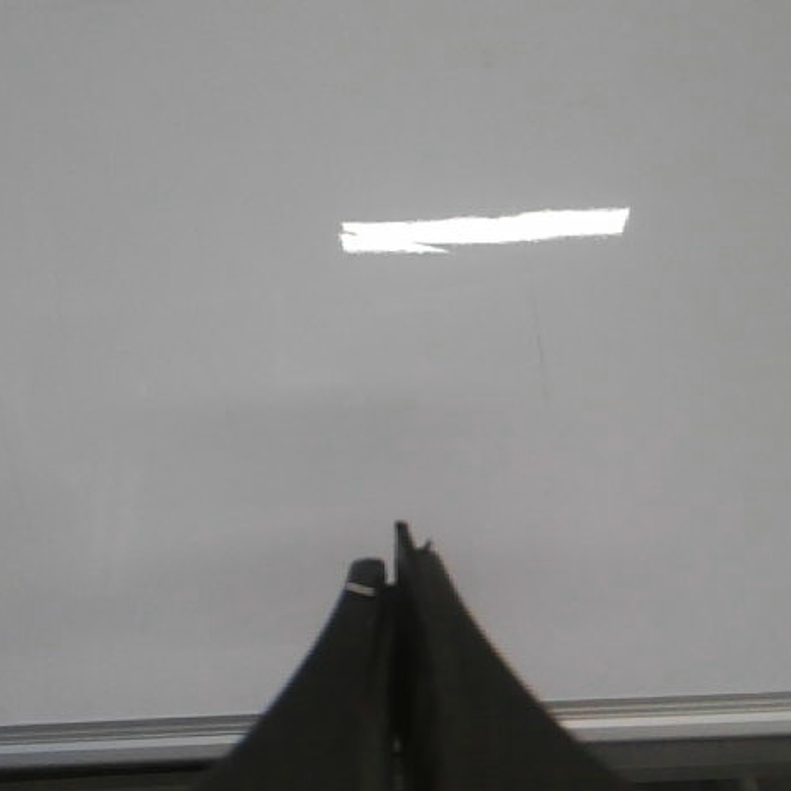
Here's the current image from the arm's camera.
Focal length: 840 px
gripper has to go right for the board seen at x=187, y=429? no
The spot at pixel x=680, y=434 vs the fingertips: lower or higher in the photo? In the photo, the spot at pixel x=680, y=434 appears higher than the fingertips.
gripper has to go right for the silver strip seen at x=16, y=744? no
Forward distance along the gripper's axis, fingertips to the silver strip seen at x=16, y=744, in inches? The silver strip seen at x=16, y=744 is 7.8 in ahead.
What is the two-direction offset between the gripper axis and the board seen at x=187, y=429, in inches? You'd move 3.5 in left and 2.7 in down.
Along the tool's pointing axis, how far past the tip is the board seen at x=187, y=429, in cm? I'd say 22.9 cm.
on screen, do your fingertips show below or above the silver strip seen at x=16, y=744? In the image, the fingertips are above the silver strip seen at x=16, y=744.
